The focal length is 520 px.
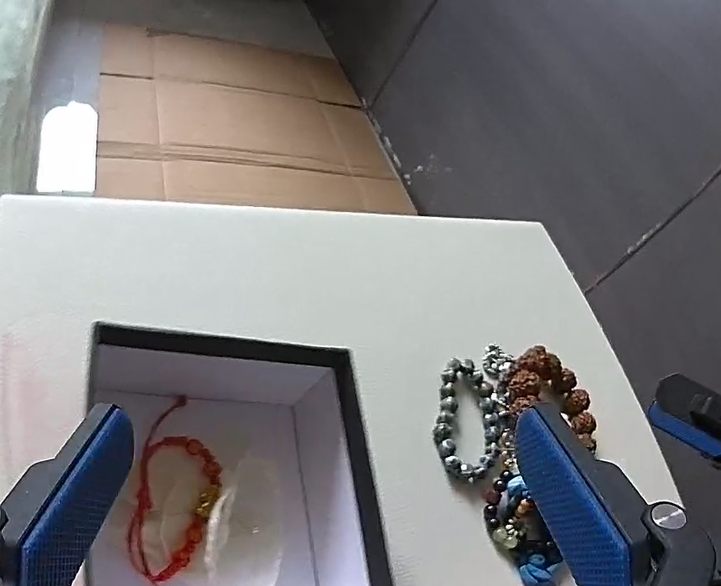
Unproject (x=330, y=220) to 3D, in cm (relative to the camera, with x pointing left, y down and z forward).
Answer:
(1.9, -4.7, 33.7)

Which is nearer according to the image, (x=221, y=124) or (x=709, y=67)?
(x=709, y=67)

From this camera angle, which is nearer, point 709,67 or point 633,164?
point 709,67

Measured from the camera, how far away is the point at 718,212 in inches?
23.43

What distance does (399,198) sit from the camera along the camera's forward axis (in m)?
1.145

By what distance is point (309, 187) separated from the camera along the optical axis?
1.028 metres

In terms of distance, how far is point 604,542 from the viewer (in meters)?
0.071

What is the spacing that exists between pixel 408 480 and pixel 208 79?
1095 mm

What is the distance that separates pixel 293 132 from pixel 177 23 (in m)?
0.489

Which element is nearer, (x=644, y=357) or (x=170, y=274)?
(x=170, y=274)

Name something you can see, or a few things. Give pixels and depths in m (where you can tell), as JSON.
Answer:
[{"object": "black box", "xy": [360, 478], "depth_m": 0.188}, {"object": "floor", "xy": [234, 126], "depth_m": 1.037}, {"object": "red cord bracelet", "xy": [175, 486]}]

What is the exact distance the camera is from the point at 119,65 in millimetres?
982

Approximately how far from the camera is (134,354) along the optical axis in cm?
17.6

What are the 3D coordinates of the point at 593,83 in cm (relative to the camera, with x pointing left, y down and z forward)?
(-39.6, -34.2, 75.1)

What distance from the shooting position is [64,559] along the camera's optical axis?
0.228ft

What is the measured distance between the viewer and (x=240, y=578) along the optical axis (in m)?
0.183

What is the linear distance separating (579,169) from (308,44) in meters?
0.958

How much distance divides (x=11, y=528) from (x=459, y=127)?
42.12 inches
